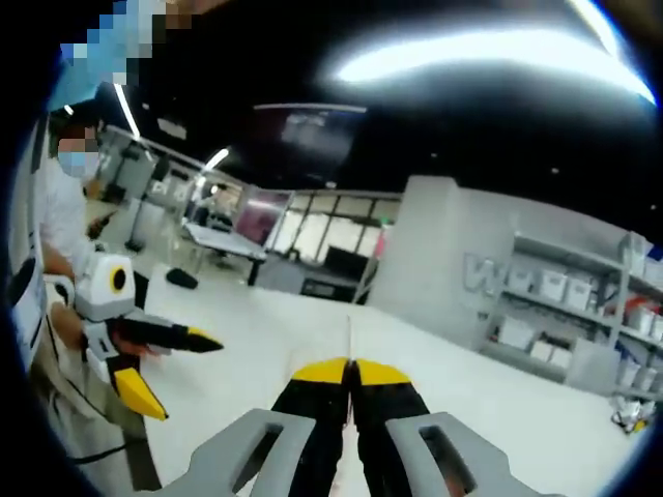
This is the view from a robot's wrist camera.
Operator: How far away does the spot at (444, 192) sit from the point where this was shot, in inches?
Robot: 111.4 in
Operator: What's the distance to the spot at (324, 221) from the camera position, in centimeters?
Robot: 490.3 cm
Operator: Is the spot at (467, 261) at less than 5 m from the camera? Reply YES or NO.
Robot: YES
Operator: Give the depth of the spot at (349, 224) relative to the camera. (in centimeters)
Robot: 448.0 cm
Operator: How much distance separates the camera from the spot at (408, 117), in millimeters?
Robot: 2229 mm
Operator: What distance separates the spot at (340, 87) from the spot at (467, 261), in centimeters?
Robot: 269.0 cm
